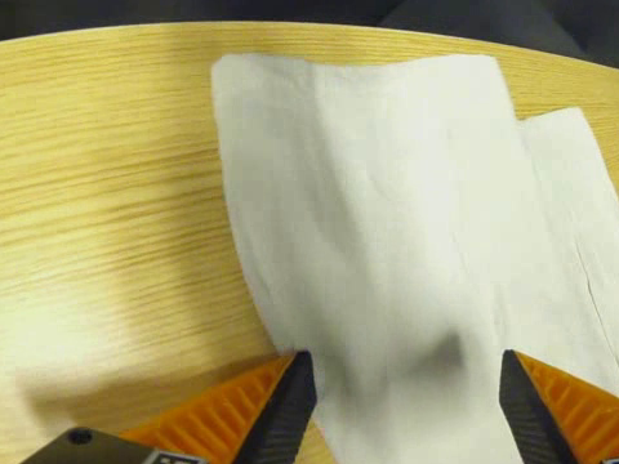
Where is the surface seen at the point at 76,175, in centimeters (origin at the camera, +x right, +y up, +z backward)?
(-8.5, 2.0, -13.0)

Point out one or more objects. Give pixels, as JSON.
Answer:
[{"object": "trousers", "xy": [408, 244]}, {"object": "table", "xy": [35, 215]}, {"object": "cuffs", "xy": [408, 72]}]

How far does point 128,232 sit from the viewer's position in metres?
0.136

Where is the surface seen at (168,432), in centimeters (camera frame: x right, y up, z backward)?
(-4.0, -5.8, -9.1)

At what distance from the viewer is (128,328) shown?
130 mm

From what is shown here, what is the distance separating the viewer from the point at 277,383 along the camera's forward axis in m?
0.121

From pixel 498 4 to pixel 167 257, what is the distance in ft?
1.968

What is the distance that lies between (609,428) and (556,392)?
0.088ft

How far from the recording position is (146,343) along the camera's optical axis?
131 millimetres

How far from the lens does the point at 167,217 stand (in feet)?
0.466

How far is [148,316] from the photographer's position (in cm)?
13.4

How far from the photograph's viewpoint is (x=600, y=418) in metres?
0.080

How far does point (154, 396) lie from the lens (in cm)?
12.7
